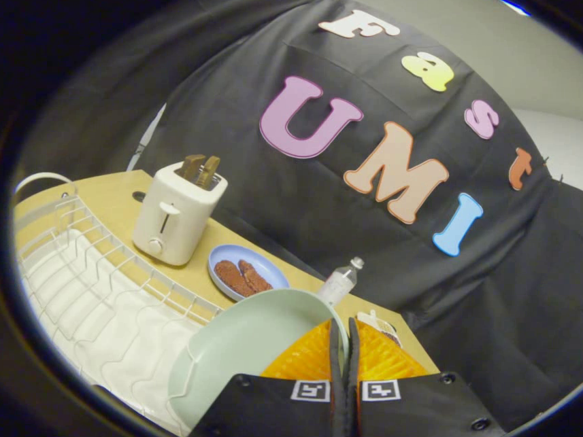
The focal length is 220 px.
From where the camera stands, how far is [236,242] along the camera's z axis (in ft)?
2.154

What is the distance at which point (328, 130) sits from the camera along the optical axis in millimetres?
718

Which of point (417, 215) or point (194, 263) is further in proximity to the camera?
point (417, 215)

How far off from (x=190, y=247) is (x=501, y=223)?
4.143 feet

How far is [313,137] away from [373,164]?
0.239 metres

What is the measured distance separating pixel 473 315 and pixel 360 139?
3.570 ft

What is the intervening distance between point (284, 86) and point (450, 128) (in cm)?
68.8

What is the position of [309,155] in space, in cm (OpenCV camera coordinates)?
(5.2, -25.0, 74.1)

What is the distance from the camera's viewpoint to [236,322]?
21.3cm

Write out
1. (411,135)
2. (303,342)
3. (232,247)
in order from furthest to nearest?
(411,135) → (232,247) → (303,342)

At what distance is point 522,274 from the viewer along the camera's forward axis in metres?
0.609

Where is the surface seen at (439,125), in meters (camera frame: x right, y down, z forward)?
(0.566, -0.460, 0.687)

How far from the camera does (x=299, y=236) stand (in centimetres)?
80.4

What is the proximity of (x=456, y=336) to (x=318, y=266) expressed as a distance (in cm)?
83.6

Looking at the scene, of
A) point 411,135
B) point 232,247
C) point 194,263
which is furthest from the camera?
point 411,135

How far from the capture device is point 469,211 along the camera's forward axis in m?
0.744

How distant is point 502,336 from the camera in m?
0.511

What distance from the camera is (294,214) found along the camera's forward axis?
788 millimetres

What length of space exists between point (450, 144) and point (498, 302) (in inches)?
35.91

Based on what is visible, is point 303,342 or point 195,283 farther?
point 195,283

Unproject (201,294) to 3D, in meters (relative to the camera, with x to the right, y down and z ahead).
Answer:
(-0.184, 0.161, 0.386)

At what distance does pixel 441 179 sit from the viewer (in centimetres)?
72.7

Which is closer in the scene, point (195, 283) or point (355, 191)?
point (195, 283)
